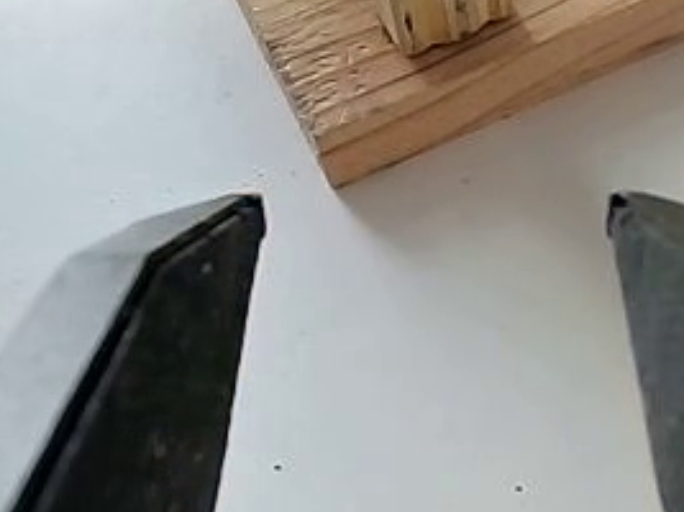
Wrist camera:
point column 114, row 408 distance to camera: 68 millimeters.
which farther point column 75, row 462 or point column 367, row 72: Point column 367, row 72.
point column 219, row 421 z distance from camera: 93 millimeters.
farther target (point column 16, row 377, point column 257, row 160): Point column 257, row 160.
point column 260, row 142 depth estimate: 225 millimeters.
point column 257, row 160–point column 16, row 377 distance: 159 millimeters.
